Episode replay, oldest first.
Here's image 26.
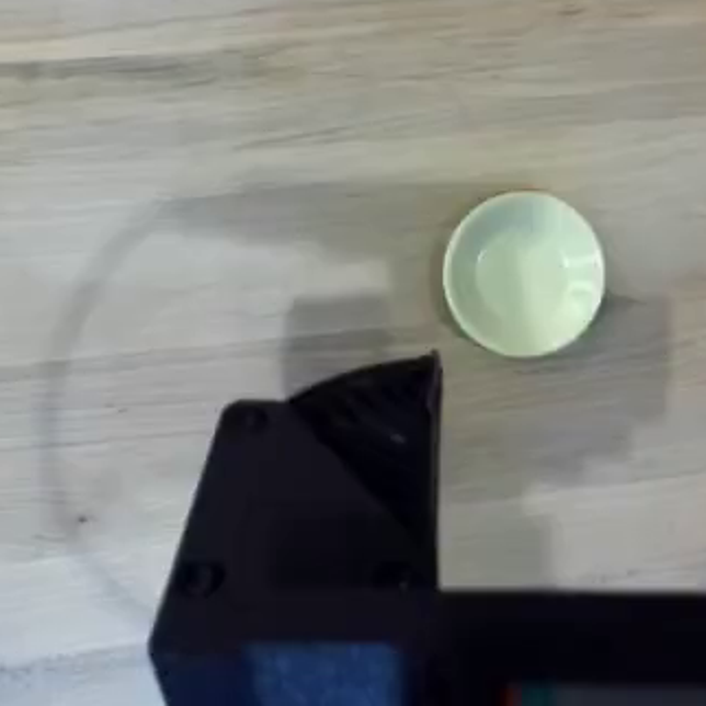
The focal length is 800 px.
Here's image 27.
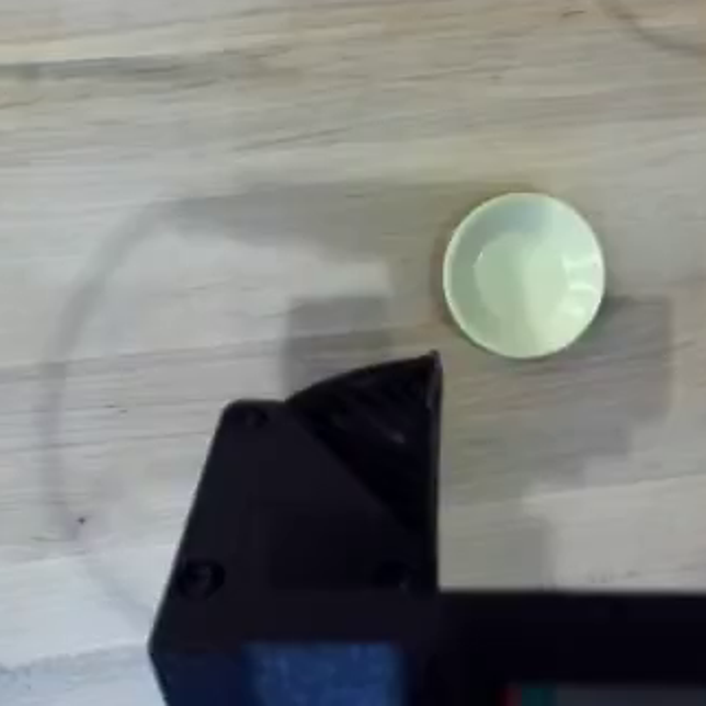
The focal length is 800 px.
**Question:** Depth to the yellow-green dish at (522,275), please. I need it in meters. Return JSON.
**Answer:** {"answer_m": 0.393}

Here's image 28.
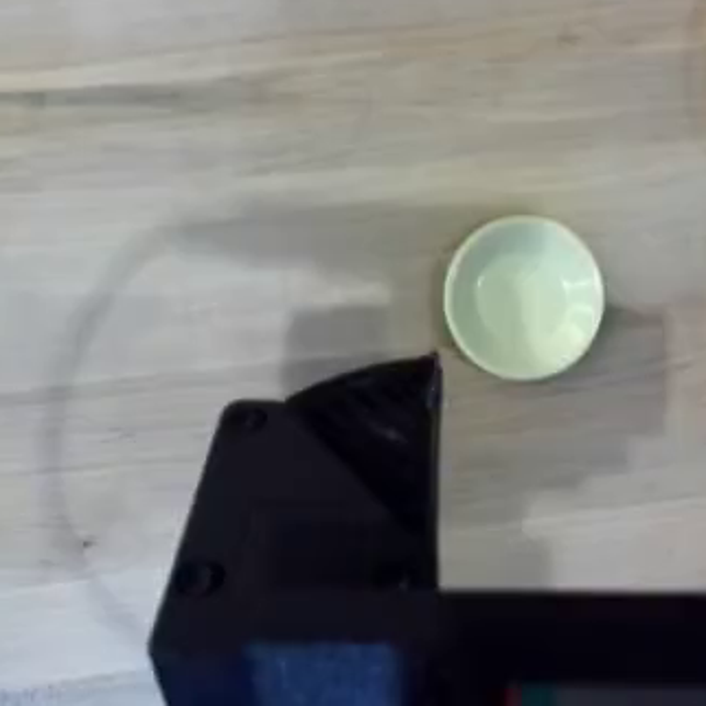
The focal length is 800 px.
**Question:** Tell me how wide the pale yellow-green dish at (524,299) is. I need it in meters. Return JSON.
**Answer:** {"answer_m": 0.081}

